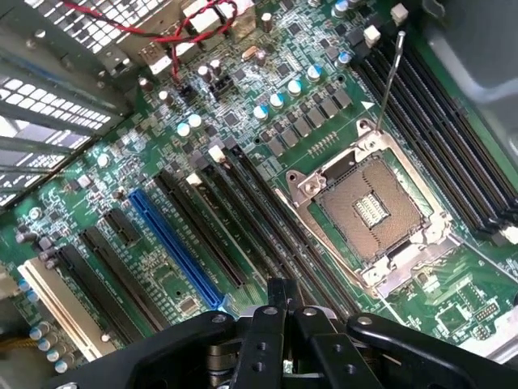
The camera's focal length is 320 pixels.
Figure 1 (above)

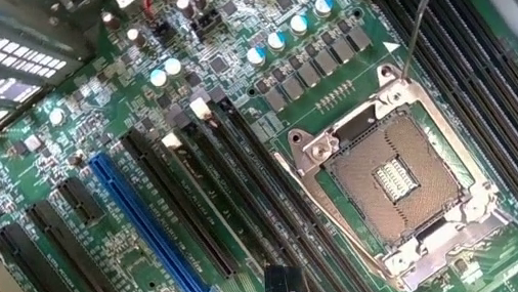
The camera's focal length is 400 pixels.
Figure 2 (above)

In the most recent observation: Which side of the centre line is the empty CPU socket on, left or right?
right
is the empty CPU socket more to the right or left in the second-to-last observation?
right
